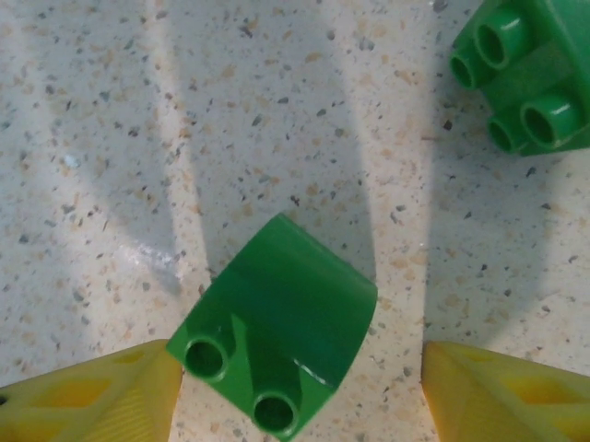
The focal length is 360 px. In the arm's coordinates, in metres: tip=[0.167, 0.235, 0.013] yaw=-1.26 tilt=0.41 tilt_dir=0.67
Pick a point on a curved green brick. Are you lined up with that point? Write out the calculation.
Curved green brick: at (282, 322)
Where the gripper would land: (301, 358)
Offset right in the picture ≈ 0.000 m
Offset up in the picture ≈ 0.018 m
Picture right, in the arm's axes = (cos(yaw), sin(yaw)) = (cos(-1.26), sin(-1.26)) = (0.306, -0.952)
Picture up, in the arm's axes = (-sin(yaw), cos(yaw)) = (0.952, 0.306)
Move = offset right * picture right + offset up * picture up = 0.000 * (0.306, -0.952) + 0.018 * (0.952, 0.306) = (0.017, 0.006) m
New position = tip + move = (0.167, 0.235) + (0.017, 0.006) = (0.184, 0.241) m
Length of the move = sqrt(0.017^2 + 0.006^2) = 0.018 m
Lined up (within 0.02 m)? 0.018 < 0.02, so yes
